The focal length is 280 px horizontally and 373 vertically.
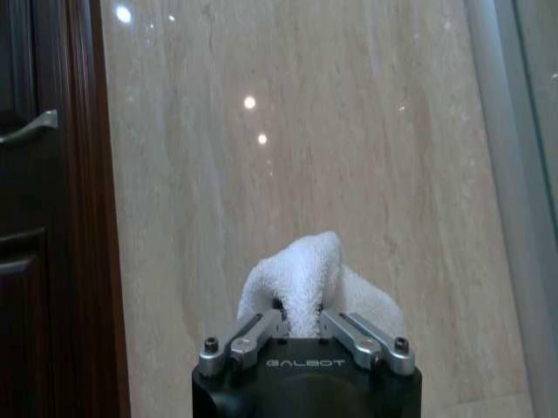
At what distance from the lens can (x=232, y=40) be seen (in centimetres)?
39.4

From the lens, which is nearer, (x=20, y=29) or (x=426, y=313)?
(x=426, y=313)

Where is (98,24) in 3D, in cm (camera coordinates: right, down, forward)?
(-25.3, -19.7, 38.3)

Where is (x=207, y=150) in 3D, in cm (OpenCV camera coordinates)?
(-10.2, -6.6, 38.4)

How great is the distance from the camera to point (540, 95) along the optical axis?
1.065ft

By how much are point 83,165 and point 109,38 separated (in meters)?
0.147

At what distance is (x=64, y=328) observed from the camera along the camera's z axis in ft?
1.550

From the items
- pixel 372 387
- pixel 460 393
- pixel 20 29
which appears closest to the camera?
pixel 372 387

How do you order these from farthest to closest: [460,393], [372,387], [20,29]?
1. [20,29]
2. [460,393]
3. [372,387]

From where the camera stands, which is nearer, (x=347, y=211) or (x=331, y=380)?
(x=331, y=380)

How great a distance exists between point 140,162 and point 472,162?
0.446 metres

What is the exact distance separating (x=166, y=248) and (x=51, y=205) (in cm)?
28.5

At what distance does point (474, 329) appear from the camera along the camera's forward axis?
1.147ft

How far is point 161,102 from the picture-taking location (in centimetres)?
39.2

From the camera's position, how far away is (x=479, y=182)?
1.189 ft

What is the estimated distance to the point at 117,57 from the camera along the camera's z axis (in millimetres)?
399

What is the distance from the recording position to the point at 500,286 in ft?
1.154

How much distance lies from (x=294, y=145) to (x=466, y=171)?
0.748 ft

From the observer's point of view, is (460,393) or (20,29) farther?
(20,29)

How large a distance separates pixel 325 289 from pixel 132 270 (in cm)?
30.0

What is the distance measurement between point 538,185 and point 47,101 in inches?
29.73

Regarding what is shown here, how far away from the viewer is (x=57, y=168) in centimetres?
48.8

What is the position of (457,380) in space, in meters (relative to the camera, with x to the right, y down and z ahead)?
(0.219, 0.156, 0.346)
